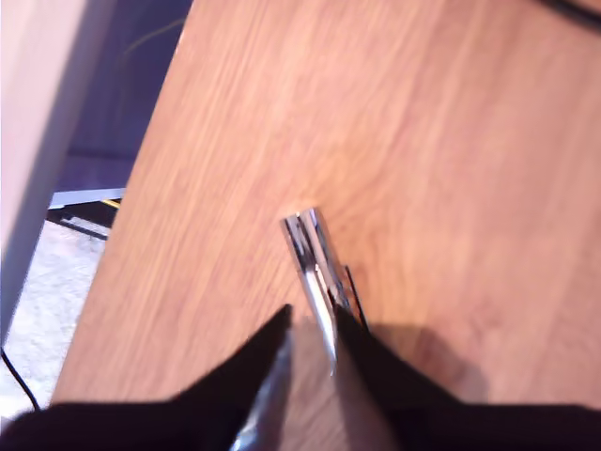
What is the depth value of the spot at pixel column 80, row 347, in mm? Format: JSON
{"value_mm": 177}
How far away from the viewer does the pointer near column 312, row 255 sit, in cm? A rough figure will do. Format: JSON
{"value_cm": 17}
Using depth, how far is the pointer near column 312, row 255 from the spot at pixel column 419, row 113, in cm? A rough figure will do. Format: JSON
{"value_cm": 7}
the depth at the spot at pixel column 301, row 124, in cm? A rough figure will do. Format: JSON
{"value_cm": 17}
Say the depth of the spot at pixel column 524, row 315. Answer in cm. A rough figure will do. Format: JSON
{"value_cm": 17}
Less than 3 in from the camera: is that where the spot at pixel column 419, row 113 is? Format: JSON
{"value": false}
